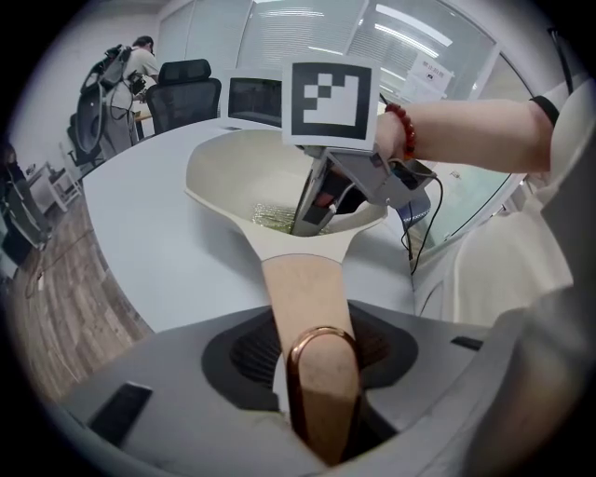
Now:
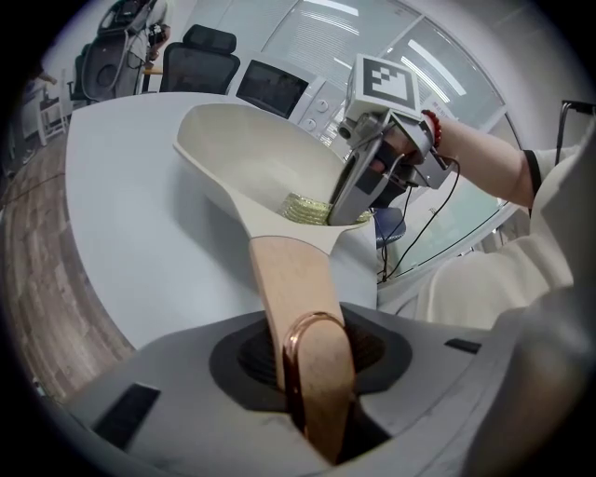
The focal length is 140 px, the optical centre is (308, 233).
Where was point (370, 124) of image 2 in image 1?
moved
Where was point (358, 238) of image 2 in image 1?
[380, 226]
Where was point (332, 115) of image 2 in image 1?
hidden
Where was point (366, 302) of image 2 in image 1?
[399, 287]
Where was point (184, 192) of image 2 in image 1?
[212, 225]
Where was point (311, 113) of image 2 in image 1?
hidden
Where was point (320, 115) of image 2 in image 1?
hidden
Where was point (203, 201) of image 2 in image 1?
[230, 229]
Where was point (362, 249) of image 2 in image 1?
[387, 235]
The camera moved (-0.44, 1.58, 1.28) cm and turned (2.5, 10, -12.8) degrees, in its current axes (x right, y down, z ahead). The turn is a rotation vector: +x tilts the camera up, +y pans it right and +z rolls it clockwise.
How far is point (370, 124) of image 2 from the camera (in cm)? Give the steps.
Match in image 1: it moved, so can't triangulate
Depth ≈ 10.3 cm
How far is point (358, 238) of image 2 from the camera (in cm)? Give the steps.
Match in image 1: (380, 226)
Lens distortion: small
Corrected for the turn = (380, 226) rotated by (-2.5, -10, 12.8) degrees = (351, 245)
Disparity in x = 351 - 358 = -7 px, too small to triangulate
Depth ≈ 31.9 cm
